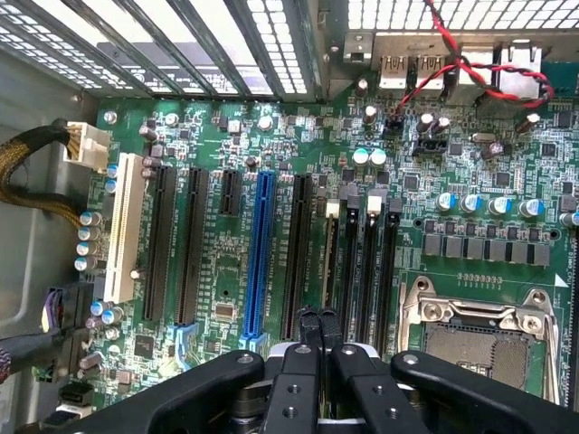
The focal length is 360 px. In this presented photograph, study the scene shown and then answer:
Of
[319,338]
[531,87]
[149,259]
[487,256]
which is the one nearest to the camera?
[319,338]

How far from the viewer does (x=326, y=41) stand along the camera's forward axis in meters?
0.167

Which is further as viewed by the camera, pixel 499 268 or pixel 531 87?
pixel 499 268

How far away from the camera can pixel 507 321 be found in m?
0.177

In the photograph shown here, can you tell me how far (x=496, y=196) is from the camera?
18.3cm

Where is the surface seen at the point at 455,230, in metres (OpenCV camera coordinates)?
(0.087, 0.005, 0.185)

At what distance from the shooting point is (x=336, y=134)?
19.9 centimetres

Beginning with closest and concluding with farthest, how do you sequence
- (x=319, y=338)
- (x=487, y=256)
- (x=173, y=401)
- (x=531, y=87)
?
(x=173, y=401)
(x=319, y=338)
(x=531, y=87)
(x=487, y=256)

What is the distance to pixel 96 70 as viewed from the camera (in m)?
0.184

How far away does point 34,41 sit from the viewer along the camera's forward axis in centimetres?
15.8

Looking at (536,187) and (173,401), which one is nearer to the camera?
(173,401)

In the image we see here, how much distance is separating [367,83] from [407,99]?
0.040m

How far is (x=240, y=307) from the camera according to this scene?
0.202 metres

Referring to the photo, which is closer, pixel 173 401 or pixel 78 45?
pixel 173 401

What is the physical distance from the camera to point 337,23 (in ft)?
0.516

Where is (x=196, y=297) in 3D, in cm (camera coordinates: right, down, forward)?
(-5.3, 4.5, 20.6)

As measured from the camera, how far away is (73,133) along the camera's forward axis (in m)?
0.192

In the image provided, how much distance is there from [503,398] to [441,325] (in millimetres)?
105

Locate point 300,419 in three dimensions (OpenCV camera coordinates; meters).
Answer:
(0.002, 0.041, 0.073)

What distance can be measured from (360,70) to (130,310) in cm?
19.1

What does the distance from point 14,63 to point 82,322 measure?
0.142 m

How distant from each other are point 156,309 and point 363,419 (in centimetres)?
15.7

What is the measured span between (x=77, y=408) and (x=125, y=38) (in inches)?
8.13
